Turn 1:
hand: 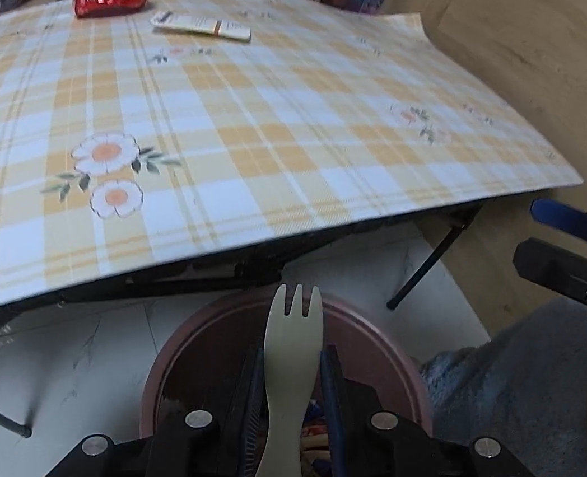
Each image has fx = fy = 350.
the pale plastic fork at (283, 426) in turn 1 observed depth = 4 in.
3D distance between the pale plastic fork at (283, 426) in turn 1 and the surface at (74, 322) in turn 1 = 24 in.
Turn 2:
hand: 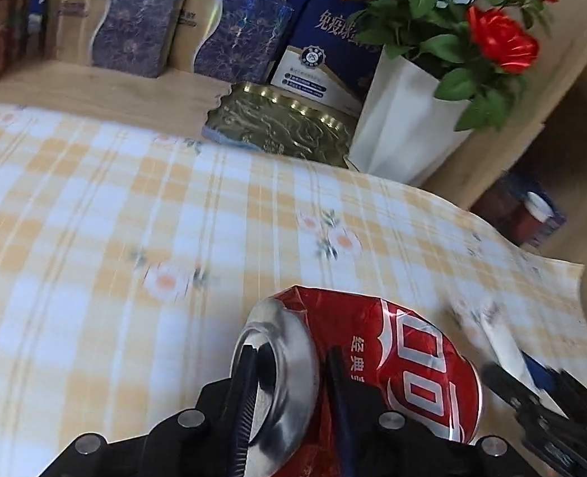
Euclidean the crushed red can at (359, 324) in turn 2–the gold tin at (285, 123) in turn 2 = 17 in.
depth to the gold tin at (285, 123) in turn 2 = 20 in.
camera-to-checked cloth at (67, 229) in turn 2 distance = 9 in.
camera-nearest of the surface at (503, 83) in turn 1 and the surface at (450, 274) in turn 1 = The surface at (503, 83) in turn 1.
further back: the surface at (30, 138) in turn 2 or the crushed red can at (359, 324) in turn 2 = The surface at (30, 138) in turn 2.
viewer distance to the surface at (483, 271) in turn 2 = 17 in.
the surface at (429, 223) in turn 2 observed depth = 17 in.
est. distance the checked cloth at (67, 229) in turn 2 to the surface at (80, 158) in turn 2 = 3 in.
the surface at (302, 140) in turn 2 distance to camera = 20 in.
